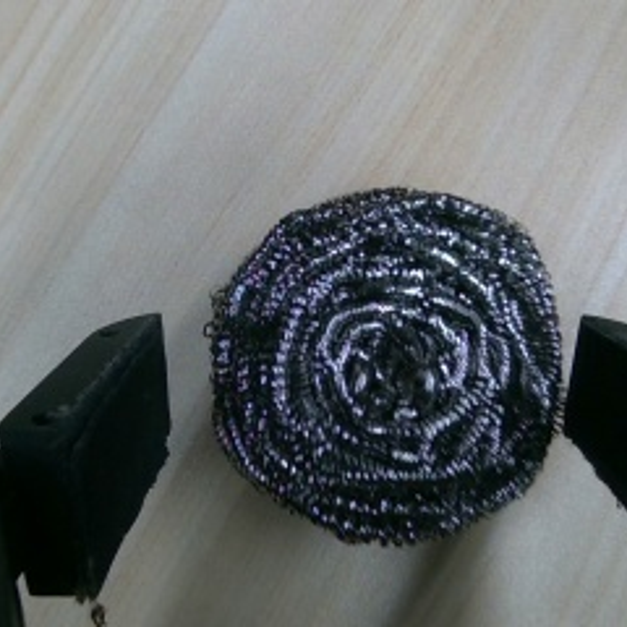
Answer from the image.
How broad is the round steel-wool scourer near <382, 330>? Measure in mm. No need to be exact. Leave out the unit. 55
